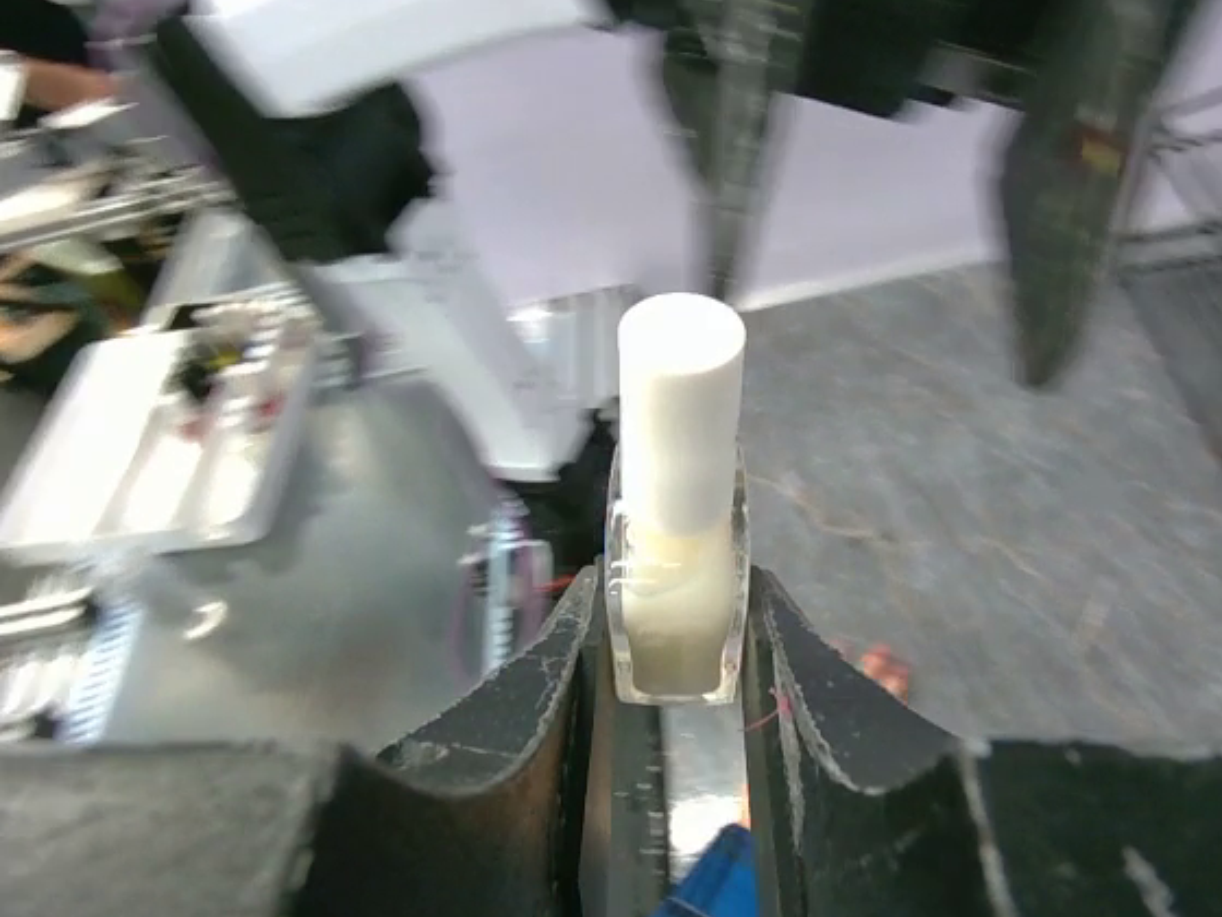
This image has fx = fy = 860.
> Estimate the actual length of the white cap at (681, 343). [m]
0.034 m, roughly.
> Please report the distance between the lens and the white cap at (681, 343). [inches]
It's about 4.1 in away.
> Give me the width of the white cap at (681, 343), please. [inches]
Around 0.6 in, I'd say.
